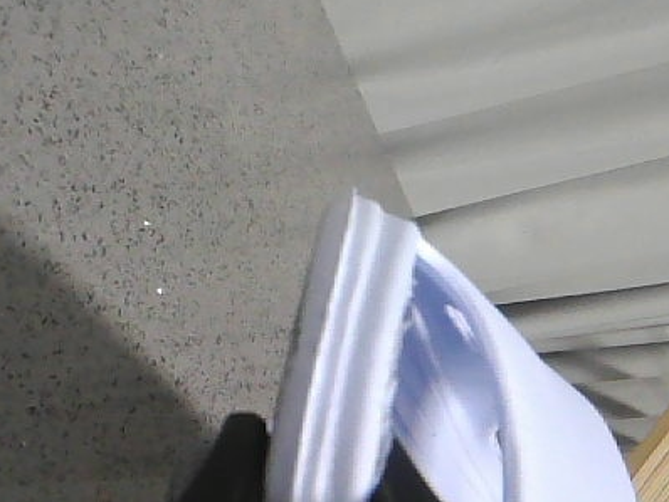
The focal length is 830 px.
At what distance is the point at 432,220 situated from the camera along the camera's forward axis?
86.1 centimetres

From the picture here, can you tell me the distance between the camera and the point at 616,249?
2.910ft

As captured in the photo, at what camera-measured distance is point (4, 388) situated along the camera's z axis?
237 mm

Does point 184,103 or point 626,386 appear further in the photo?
point 626,386

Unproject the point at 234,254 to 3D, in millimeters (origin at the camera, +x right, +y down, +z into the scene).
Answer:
(-48, 2, 394)

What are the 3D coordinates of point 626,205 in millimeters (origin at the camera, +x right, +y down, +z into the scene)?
(287, -45, 828)

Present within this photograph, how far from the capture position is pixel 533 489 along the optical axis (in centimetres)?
13.7

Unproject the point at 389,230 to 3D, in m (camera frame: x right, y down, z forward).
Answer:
(0.007, -0.003, 0.111)

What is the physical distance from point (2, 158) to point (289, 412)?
19.1cm

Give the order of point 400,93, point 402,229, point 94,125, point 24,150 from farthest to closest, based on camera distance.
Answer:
1. point 400,93
2. point 94,125
3. point 24,150
4. point 402,229

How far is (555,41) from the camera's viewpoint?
0.636 m

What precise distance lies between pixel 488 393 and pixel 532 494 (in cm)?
2.9

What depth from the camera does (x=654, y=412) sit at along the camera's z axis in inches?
49.06

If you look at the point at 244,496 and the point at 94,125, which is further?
the point at 94,125

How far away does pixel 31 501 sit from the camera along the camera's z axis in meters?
0.241

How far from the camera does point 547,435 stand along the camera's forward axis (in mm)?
152

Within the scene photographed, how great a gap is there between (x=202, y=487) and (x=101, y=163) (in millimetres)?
231

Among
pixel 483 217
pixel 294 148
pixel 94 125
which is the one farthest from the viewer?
pixel 483 217

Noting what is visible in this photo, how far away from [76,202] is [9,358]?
0.065 m

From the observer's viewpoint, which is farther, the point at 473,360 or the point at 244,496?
the point at 473,360

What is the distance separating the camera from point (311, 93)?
0.545 meters

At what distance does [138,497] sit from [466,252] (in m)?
0.646

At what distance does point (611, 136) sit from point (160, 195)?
0.499m
